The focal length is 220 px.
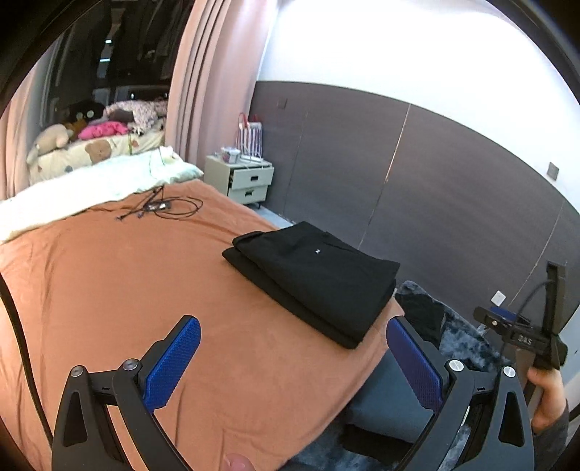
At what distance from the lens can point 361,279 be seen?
1.608ft

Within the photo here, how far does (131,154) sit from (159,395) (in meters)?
1.681

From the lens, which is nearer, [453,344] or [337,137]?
[453,344]

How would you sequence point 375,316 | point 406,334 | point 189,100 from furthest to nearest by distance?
point 189,100
point 375,316
point 406,334

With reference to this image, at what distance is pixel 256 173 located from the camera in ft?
5.222

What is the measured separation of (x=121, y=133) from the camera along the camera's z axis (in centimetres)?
107.3

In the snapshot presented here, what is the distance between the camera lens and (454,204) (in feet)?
3.235

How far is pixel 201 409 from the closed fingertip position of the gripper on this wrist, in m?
0.288

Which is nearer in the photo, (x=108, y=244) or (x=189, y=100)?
(x=108, y=244)

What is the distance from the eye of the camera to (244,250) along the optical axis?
50.1cm

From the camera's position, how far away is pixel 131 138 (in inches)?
44.36

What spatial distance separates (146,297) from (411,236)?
4.405 ft

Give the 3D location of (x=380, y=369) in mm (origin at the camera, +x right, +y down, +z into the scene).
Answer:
(267, 358, 560)

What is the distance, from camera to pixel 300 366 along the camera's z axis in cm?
37.7

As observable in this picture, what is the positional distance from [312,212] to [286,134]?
643 millimetres

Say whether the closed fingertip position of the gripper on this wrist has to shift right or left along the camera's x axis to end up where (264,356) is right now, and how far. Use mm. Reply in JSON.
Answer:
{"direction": "left", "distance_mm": 49}

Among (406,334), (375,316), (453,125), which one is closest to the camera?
(406,334)

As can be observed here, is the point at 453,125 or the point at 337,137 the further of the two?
the point at 337,137

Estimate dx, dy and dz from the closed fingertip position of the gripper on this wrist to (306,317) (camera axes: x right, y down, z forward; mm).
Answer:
(34, 109, 324)

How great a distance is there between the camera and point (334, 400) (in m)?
0.334

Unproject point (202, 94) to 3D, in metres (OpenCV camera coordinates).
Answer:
(-0.621, -1.090, 1.199)

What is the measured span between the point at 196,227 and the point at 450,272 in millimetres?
1371

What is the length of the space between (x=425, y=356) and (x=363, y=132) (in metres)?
1.418

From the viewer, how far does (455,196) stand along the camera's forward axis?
0.967 metres

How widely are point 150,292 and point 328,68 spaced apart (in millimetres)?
1633

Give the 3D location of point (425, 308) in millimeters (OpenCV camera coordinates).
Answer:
(786, 347, 1103)

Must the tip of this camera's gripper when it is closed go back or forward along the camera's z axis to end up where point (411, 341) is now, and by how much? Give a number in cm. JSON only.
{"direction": "back", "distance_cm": 4.7}
